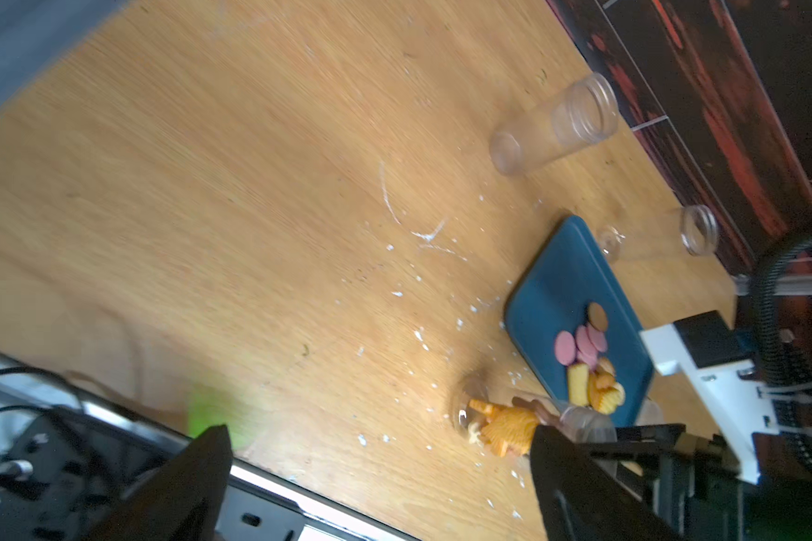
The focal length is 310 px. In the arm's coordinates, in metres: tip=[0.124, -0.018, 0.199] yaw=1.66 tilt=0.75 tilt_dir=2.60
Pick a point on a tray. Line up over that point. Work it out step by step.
Tray: at (551, 292)
Where the gripper would land: (263, 352)
Offset right in the image ≈ 0.378 m
Offset up in the image ≈ 0.051 m
Image right, in the arm's axes = (cos(yaw), sin(yaw)) = (cos(1.66), sin(1.66)) = (-0.089, 0.996)
Image up, in the arm's axes = (-sin(yaw), cos(yaw)) = (-0.996, -0.089)
Move = offset right × image right + offset up × image up = 0.378 × (-0.089, 0.996) + 0.051 × (-0.996, -0.089) = (-0.084, 0.372) m
Goal = tip + move = (0.124, -0.018) + (-0.084, 0.372) = (0.040, 0.354) m
Distance to move = √((-0.084)² + 0.372²) = 0.381 m
Lined up already (within 0.02 m)? 0.381 ≥ 0.02, so no
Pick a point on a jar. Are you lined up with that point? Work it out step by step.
Jar: at (512, 425)
Where the gripper would land: (263, 352)
Offset right in the image ≈ 0.196 m
Offset up in the image ≈ -0.063 m
Image right, in the arm's axes = (cos(yaw), sin(yaw)) = (cos(1.66), sin(1.66)) = (-0.089, 0.996)
Image up, in the arm's axes = (-sin(yaw), cos(yaw)) = (-0.996, -0.089)
Move = offset right × image right + offset up × image up = 0.196 × (-0.089, 0.996) + (-0.063) × (-0.996, -0.089) = (0.045, 0.201) m
Goal = tip + move = (0.124, -0.018) + (0.045, 0.201) = (0.169, 0.183) m
Distance to move = √(0.045² + 0.201²) = 0.206 m
Lined up (within 0.02 m)? 0.206 ≥ 0.02, so no
